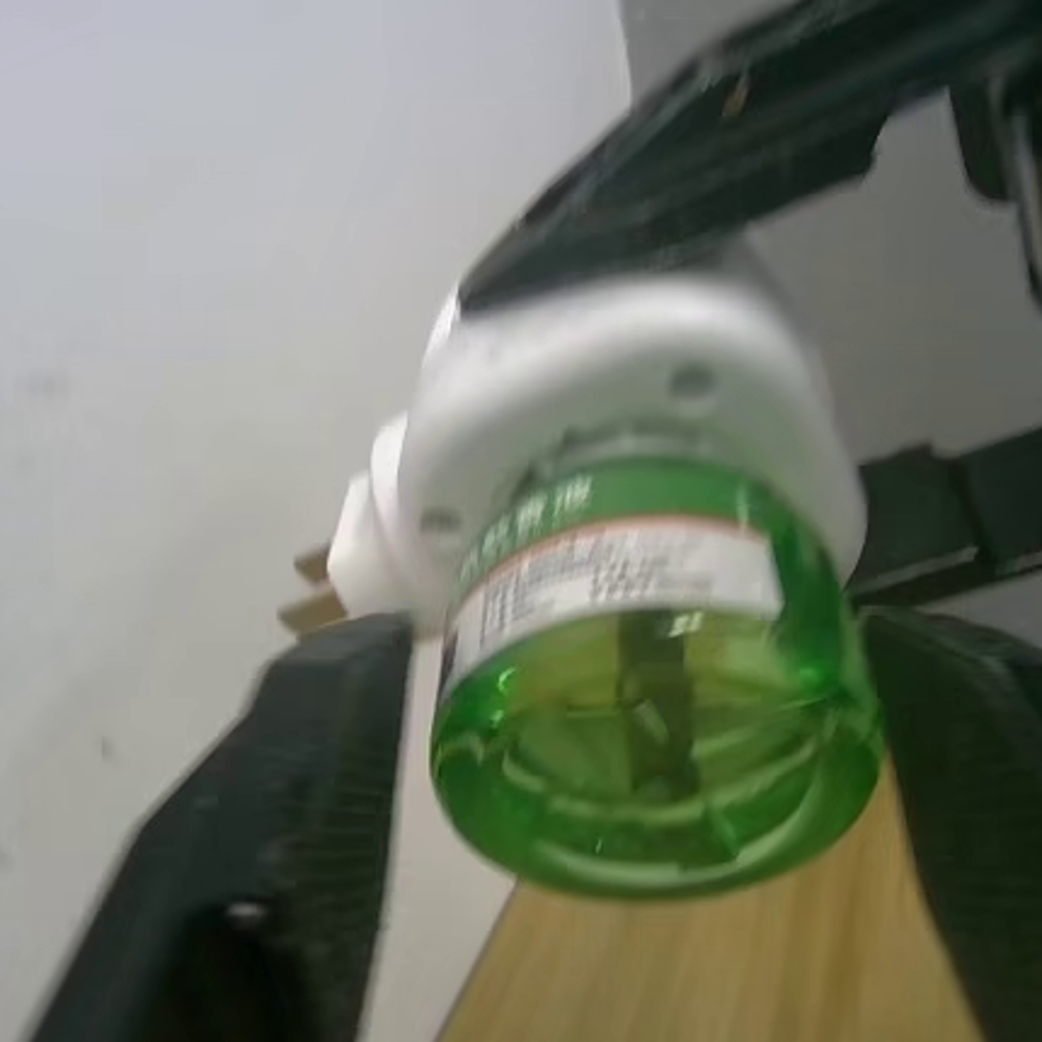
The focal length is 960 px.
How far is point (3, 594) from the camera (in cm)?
22.4
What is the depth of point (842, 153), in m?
0.097
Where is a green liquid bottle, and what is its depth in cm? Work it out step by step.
Pixel: (628, 781)
Endpoints: (656, 459), (656, 895)
Size in pixels = 895 - 459 = 436 px
Physical size ≈ 4.6 cm
Distance from the camera = focal length × physical size / size in pixels = 960 × 4.6 / 436 = 10.1 cm
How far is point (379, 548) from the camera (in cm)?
11.8
